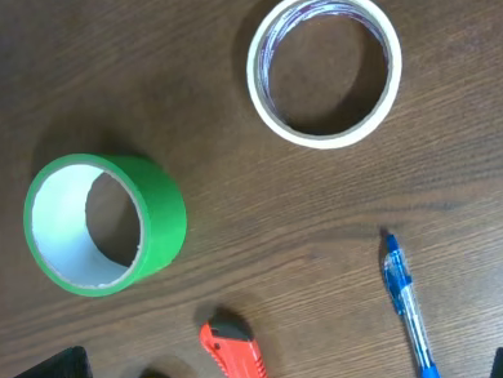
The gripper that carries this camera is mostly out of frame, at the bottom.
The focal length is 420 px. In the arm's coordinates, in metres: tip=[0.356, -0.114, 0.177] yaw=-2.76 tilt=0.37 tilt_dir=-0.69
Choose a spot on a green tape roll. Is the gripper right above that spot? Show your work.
Green tape roll: pixel (71, 259)
Spot straight below the gripper: (348, 238)
Error right in the image ~ -0.185 m
Error up in the image ~ -0.016 m
Image right, in the arm's axes = (cos(yaw), sin(yaw)) = (cos(-2.76), sin(-2.76)) = (-0.928, -0.372)
Image up, in the arm's axes = (-sin(yaw), cos(yaw)) = (0.372, -0.928)
Move = error right * image right + error up * image up = -0.185 * (-0.928, -0.372) + (-0.016) * (0.372, -0.928) = (0.166, 0.084) m
Target = tip + move = (0.356, -0.114) + (0.166, 0.084) = (0.522, -0.030) m
Distance to move = sqrt(0.166**2 + 0.084**2) = 0.186 m
Lined up (within 0.02 m)? 0.186 >= 0.02, so no
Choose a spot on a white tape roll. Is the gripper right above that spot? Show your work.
White tape roll: pixel (294, 12)
Spot straight below the gripper: (348, 238)
Error right in the image ~ -0.033 m
Error up in the image ~ 0.138 m
Image right, in the arm's axes = (cos(yaw), sin(yaw)) = (cos(-2.76), sin(-2.76)) = (-0.928, -0.372)
Image up, in the arm's axes = (-sin(yaw), cos(yaw)) = (0.372, -0.928)
Move = error right * image right + error up * image up = -0.033 * (-0.928, -0.372) + 0.138 * (0.372, -0.928) = (0.082, -0.116) m
Target = tip + move = (0.356, -0.114) + (0.082, -0.116) = (0.438, -0.230) m
Distance to move = sqrt(0.082**2 + (-0.116)**2) = 0.142 m
Lined up (within 0.02 m)? 0.142 >= 0.02, so no
